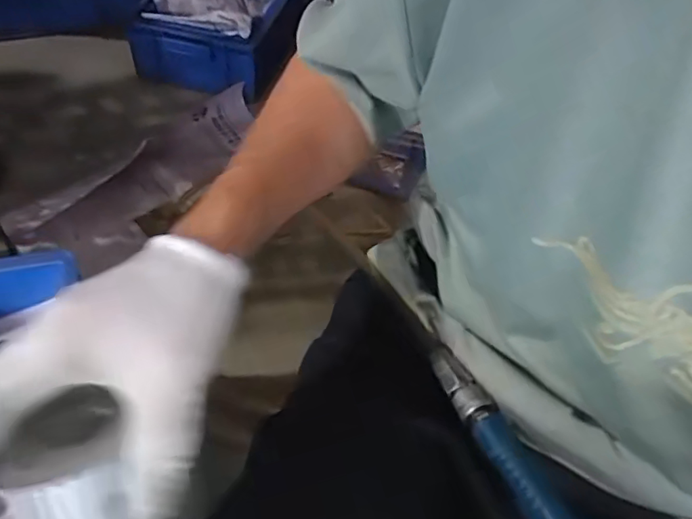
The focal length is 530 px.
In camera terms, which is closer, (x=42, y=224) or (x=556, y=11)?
(x=556, y=11)

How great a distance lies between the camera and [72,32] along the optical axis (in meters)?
1.18

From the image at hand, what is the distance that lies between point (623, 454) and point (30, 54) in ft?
4.51

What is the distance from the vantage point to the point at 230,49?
105.3cm

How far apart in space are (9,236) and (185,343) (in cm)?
76.6

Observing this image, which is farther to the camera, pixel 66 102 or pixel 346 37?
pixel 66 102

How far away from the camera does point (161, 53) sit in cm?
106.2

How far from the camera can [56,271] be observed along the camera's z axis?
510mm

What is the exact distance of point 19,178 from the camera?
0.93m

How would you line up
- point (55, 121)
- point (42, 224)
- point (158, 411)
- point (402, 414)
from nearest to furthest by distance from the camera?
point (158, 411) → point (402, 414) → point (42, 224) → point (55, 121)

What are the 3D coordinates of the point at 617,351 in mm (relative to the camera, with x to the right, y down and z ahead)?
(122, 41, 260)

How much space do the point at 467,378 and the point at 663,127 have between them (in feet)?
0.73

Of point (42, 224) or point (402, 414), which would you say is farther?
point (42, 224)

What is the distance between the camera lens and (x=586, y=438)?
34.3cm

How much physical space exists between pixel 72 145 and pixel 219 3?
1.690 feet

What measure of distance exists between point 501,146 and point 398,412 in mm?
187

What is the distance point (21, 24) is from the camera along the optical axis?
1113mm

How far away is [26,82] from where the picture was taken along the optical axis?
1048mm

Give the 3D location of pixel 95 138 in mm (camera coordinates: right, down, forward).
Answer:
(-504, -243, 1003)

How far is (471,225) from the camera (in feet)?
1.01

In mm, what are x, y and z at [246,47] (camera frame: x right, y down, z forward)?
(-209, -438, 1057)

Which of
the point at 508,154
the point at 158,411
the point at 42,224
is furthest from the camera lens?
the point at 42,224

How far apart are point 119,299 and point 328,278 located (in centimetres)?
66.7
